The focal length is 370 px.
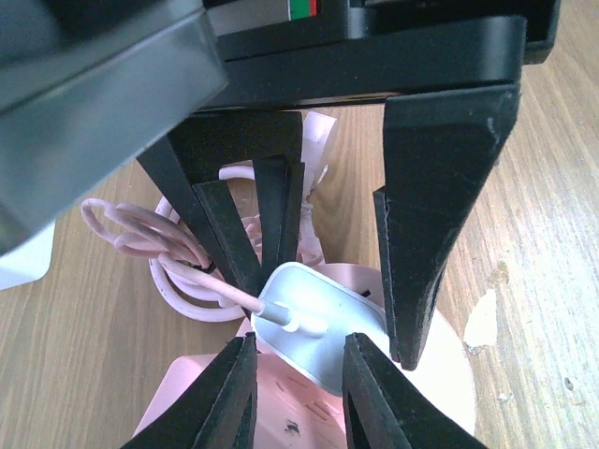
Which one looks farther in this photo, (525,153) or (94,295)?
(94,295)

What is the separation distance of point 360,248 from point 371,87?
0.464 feet

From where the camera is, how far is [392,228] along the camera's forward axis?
7.4 centimetres

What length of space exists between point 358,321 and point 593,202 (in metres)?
0.151

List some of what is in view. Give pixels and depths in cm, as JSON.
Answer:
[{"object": "socket", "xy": [323, 292], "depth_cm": 10.8}, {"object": "white plug", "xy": [323, 323], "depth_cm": 10.3}]

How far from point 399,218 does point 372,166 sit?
0.487 ft

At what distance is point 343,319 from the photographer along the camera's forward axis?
10.2 centimetres

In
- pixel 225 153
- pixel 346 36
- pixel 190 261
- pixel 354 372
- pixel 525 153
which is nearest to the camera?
pixel 346 36

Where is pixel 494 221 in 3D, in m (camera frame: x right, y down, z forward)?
(0.099, -0.004, 0.184)

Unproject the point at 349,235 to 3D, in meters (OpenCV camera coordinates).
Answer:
(0.028, 0.004, 0.202)

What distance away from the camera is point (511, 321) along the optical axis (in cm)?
16.5

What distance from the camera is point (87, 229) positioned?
0.253 m

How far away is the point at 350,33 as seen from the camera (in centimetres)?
6.1

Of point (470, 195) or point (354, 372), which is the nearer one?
point (470, 195)

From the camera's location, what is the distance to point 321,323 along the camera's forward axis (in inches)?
4.03

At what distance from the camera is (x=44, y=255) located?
247 mm

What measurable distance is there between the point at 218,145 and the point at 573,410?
0.172 metres

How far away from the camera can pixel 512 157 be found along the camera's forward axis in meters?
0.194
